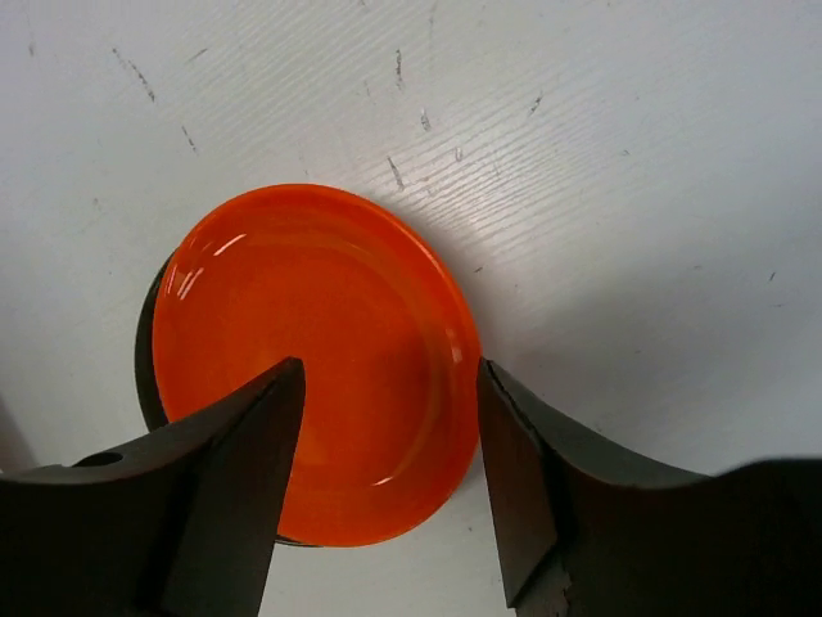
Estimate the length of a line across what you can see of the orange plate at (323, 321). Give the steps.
True size ≈ 15.0 cm
Opposite edges: (194, 226), (453, 491)
Size in the image = √((453 - 194)² + (491 - 226)²) = 371 px
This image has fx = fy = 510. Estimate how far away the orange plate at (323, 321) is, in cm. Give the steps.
Depth = focal length · true size / size in the image = 510 · 15.0 / 371 = 20.6 cm
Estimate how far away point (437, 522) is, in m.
0.235
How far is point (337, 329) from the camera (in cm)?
21.7
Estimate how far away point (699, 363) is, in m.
0.199
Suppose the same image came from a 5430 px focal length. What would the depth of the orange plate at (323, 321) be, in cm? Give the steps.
Depth = focal length · true size / size in the image = 5430 · 15.0 / 371 = 219.5 cm
